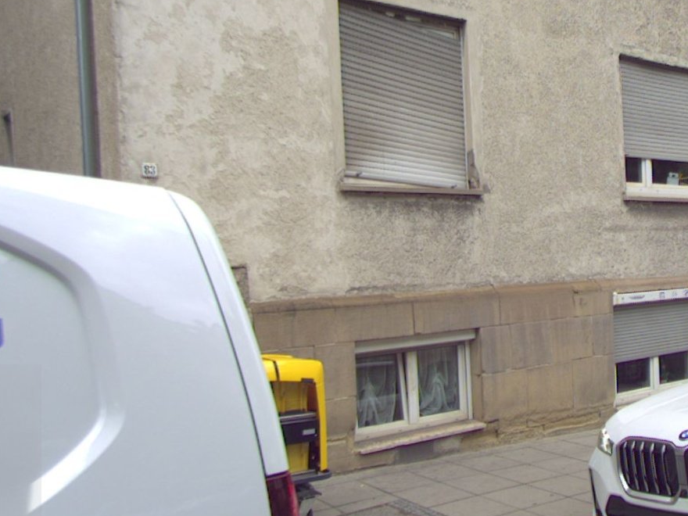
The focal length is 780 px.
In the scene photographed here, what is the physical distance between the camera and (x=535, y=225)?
8.16 m

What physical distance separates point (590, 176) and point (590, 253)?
0.86m

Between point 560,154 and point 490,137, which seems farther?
point 560,154

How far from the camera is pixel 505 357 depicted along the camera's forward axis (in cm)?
778

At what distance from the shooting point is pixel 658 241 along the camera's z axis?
919cm

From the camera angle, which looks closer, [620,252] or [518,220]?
[518,220]

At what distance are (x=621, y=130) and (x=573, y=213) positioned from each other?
1.31 m

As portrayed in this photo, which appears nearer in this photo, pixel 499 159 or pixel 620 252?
pixel 499 159

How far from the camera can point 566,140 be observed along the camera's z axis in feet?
27.6

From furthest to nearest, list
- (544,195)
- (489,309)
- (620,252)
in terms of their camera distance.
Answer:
1. (620,252)
2. (544,195)
3. (489,309)

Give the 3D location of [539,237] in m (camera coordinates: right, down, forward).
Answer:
(2.15, -0.22, 8.19)

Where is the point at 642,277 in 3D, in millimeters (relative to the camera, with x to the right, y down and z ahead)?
(3634, 216, 8928)

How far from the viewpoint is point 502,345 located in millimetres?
7739

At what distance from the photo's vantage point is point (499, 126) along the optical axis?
7.95 m

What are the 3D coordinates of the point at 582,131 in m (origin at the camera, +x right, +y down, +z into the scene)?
(2.76, -1.39, 8.57)

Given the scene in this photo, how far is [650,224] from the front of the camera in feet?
30.0

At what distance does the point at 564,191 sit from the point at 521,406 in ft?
7.73

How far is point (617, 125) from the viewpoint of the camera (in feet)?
29.1

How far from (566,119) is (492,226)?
1.59 m

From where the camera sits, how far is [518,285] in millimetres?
7945

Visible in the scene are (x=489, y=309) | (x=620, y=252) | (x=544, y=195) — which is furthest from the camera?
(x=620, y=252)

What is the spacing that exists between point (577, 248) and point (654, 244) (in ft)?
4.53

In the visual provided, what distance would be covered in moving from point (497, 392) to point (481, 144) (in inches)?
96.0
